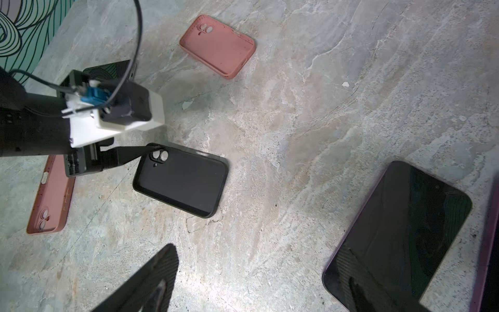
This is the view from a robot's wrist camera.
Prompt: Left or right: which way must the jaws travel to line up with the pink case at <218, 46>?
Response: left

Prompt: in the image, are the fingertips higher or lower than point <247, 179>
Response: lower

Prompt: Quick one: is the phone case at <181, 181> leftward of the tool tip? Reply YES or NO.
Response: YES

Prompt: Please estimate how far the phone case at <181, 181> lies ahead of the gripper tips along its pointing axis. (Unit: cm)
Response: 15.5

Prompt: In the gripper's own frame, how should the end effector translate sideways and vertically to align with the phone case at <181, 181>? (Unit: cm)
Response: left by 10.9, down by 6.4

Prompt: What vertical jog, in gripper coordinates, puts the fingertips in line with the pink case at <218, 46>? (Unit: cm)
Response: up by 10.7

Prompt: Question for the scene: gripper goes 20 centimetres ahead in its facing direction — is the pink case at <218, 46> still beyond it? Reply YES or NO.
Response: YES

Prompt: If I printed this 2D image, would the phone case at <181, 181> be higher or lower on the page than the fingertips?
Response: higher

